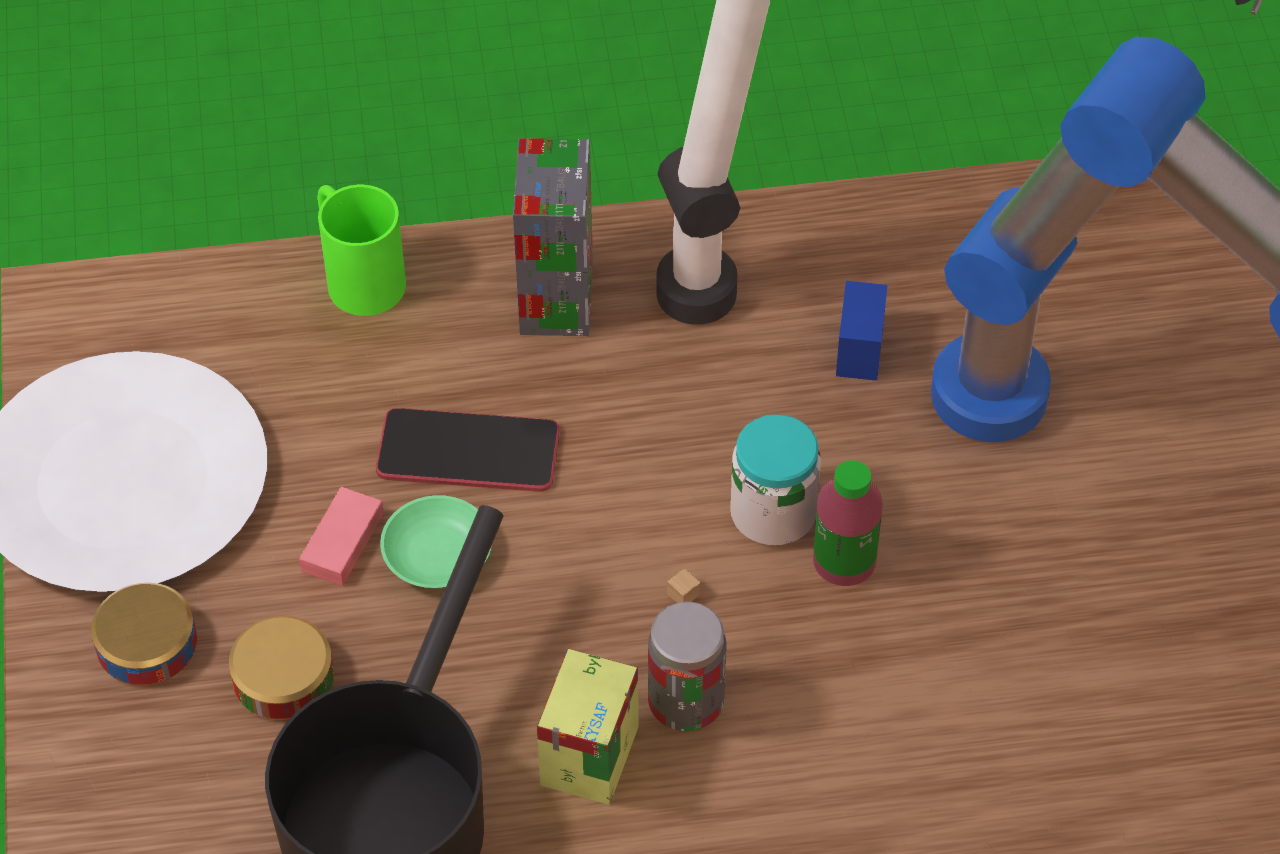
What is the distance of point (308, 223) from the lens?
354.4 centimetres

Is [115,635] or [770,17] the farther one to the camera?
[770,17]

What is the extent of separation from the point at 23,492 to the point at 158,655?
0.233m

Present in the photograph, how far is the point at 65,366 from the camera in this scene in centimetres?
261.0

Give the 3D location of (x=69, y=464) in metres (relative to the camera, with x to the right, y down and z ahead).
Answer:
(-0.504, 0.033, 2.566)

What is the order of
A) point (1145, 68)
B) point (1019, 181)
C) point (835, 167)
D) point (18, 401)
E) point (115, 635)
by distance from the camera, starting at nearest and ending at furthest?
1. point (1145, 68)
2. point (115, 635)
3. point (18, 401)
4. point (1019, 181)
5. point (835, 167)

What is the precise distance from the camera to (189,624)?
2.432 meters

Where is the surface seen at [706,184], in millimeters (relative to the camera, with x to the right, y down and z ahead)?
(58, -211, 2527)

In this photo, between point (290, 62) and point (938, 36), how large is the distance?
829 mm

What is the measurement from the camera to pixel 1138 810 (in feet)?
7.754

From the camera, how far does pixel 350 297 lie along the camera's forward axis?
8.698 ft

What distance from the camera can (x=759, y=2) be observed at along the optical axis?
2.366m

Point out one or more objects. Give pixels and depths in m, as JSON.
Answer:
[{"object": "mug", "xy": [361, 248], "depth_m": 2.593}, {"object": "bottle", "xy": [847, 526], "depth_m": 2.422}]

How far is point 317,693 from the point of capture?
2405 mm

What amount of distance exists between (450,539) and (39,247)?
1195 millimetres

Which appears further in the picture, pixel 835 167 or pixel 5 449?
pixel 835 167

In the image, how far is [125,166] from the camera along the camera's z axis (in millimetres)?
3600

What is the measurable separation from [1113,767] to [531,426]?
0.594m
